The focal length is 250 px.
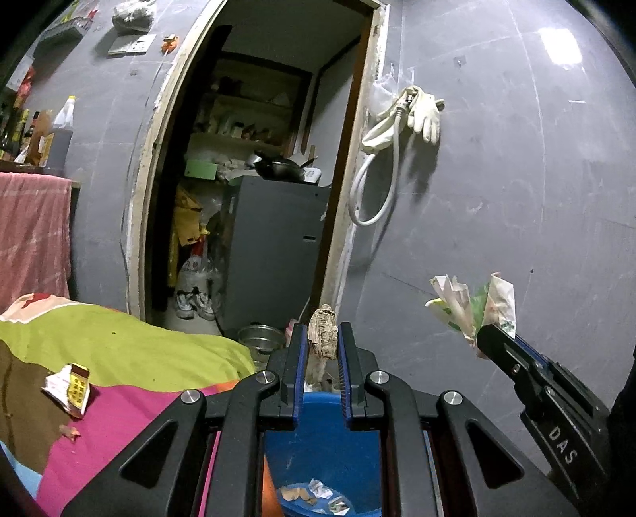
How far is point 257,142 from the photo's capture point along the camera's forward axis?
179.4cm

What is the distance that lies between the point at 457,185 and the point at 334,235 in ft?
1.579

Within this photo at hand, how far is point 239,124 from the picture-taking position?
169.5 centimetres

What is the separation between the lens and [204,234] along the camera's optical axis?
1.558 meters

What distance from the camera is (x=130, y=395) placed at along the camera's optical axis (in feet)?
0.556

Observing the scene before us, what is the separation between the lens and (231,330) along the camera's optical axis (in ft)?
3.792

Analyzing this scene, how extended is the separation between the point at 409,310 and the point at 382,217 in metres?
0.363

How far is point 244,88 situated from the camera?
1.613 m

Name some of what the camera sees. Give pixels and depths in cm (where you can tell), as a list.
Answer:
- patchwork bedspread (131, 350): 23.4 cm
- white-and-yellow packet (68, 388)
- blue plastic bin (322, 449)
- open doorway (253, 178): 102.6 cm
- brown crumpled scrap (322, 333): 11.8 cm

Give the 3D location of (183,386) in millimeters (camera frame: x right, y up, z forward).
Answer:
(-145, -126, 209)

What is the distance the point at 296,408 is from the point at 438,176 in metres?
0.764

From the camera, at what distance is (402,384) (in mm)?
72

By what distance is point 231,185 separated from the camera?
1230mm

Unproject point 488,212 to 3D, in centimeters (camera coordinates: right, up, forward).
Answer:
(42.9, 14.0, 50.1)

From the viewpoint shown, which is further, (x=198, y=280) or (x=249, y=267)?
(x=198, y=280)

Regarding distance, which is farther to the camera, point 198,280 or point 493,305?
point 198,280

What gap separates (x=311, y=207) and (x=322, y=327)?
1140 mm

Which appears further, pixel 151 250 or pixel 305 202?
pixel 305 202
